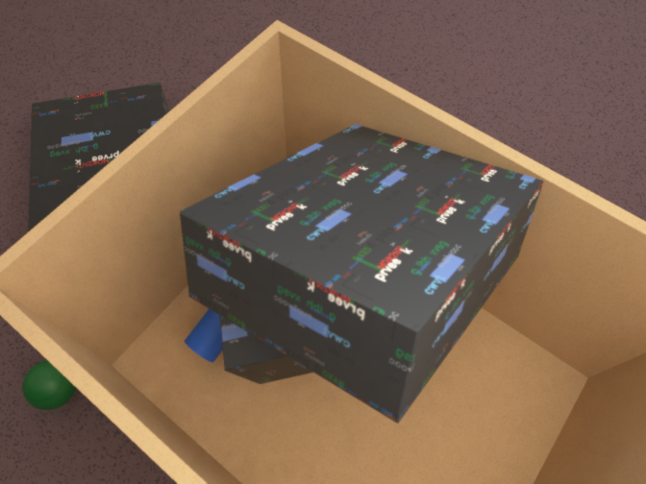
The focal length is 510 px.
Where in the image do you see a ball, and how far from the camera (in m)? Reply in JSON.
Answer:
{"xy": [46, 387], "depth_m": 0.449}

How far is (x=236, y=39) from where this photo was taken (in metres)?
0.717

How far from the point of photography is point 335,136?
392 millimetres

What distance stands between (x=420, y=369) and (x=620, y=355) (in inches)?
11.50

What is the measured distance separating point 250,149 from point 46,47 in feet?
1.406

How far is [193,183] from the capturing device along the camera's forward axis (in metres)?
0.437

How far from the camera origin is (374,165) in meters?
0.352

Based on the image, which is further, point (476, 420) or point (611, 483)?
point (476, 420)

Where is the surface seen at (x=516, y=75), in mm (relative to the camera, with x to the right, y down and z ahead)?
(263, -227, 697)

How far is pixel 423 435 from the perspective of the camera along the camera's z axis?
47.9 cm

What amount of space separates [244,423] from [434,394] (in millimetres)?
185

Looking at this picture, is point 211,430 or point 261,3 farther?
point 261,3

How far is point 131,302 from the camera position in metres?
0.462

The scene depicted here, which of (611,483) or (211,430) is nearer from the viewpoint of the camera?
(611,483)

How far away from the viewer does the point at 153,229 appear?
0.426 meters

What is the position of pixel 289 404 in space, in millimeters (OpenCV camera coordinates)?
(-32, 157, 488)

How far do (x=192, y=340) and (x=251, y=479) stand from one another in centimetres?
13.7

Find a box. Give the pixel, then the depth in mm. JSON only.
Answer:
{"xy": [360, 256], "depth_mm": 261}

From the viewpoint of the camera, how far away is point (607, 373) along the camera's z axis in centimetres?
47.1
